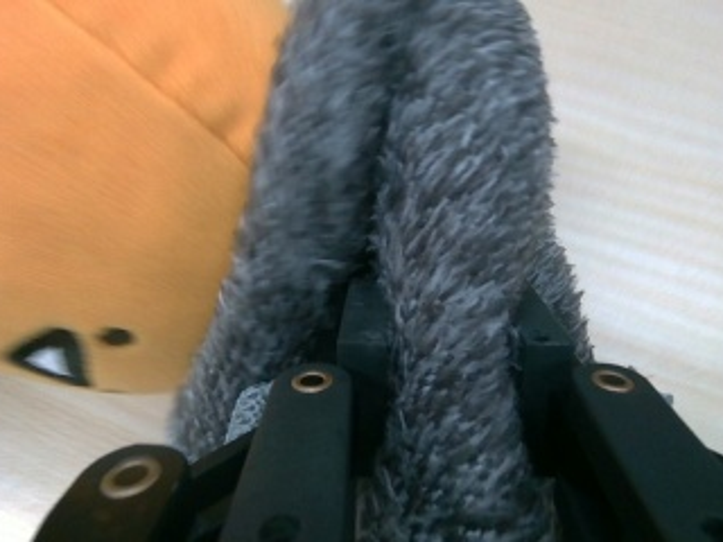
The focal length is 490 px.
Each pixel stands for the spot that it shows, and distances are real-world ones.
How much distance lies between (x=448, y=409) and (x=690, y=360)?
12.0cm

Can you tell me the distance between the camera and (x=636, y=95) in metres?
0.19

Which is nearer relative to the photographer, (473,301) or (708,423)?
(473,301)

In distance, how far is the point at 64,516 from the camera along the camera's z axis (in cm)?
5.2

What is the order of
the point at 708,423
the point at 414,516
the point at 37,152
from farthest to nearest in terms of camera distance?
1. the point at 708,423
2. the point at 37,152
3. the point at 414,516

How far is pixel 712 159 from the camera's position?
7.02 inches

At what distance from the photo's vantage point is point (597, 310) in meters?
0.16

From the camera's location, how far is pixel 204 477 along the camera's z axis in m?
0.06

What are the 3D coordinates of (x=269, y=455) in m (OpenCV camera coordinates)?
(-0.010, 0.021, 0.057)

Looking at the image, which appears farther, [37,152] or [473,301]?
[37,152]

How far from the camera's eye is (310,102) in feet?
0.27

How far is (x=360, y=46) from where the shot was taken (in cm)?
8.0

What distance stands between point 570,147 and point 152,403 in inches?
6.68

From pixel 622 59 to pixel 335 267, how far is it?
184 millimetres

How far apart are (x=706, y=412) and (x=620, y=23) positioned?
167 mm

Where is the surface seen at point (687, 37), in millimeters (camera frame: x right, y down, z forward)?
(143, -102, 205)

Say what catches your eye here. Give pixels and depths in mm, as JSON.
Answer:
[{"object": "grey fabric", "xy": [443, 226], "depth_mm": 76}]

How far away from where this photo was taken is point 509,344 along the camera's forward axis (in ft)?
0.25
